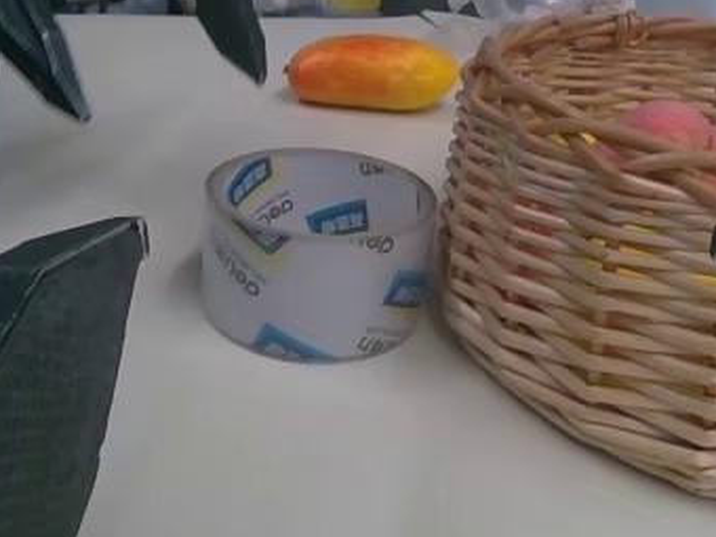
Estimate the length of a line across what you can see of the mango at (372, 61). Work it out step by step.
Actual size: about 4.9 cm
Opposite edges: (369, 109), (375, 35)
Size in pixels = sqrt((375 - 369)^2 + (109 - 35)^2) = 74 px
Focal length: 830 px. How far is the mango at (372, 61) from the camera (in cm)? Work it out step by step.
Depth = focal length * actual size / size in pixels = 830 * 4.9 / 74 = 55.0 cm
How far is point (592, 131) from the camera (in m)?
0.227
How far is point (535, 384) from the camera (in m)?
0.263
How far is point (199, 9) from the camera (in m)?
0.360
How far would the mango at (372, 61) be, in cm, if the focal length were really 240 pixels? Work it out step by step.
Depth = focal length * actual size / size in pixels = 240 * 4.9 / 74 = 15.9 cm
